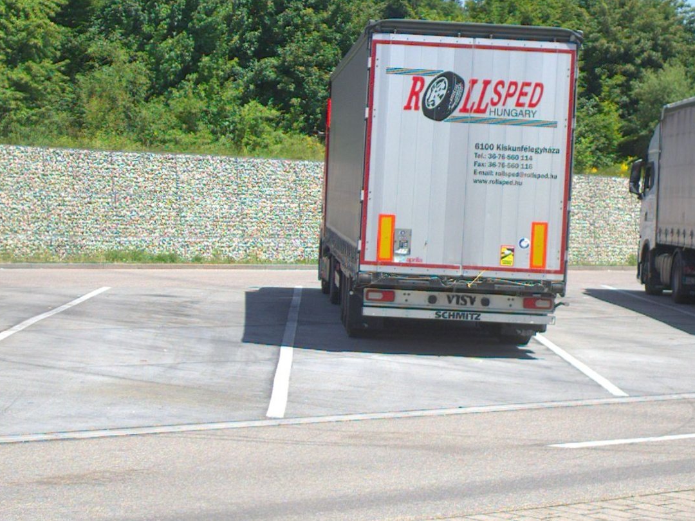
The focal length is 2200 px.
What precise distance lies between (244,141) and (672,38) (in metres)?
19.4

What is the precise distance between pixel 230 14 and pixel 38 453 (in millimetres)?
42817

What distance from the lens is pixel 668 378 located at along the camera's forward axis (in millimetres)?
24757

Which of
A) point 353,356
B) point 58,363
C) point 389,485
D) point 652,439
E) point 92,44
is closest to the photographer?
point 389,485

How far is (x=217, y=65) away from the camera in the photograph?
57525mm

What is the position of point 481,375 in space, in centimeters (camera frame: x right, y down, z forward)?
(146, 124, 2403)

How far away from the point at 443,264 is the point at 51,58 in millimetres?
27990

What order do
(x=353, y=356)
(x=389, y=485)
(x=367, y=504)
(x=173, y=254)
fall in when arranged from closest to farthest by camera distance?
1. (x=367, y=504)
2. (x=389, y=485)
3. (x=353, y=356)
4. (x=173, y=254)

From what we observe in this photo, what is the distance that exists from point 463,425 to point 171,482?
209 inches

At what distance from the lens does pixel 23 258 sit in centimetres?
4745

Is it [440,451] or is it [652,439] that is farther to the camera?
[652,439]

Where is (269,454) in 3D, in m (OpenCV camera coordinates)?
(-0.55, 1.38, 15.70)

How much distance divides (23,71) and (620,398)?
3231 cm

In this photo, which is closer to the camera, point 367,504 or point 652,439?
point 367,504

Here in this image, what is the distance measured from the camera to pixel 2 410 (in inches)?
727

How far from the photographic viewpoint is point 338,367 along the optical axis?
24.4m

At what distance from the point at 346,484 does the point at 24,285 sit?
25978 millimetres

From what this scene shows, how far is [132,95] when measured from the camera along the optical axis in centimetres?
5519

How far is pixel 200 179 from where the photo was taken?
5335cm

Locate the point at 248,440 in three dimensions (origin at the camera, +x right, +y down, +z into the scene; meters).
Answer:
(-0.76, 1.38, 16.88)

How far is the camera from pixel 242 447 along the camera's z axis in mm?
16227

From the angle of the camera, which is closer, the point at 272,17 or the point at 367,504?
the point at 367,504

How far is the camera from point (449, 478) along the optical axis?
1401cm
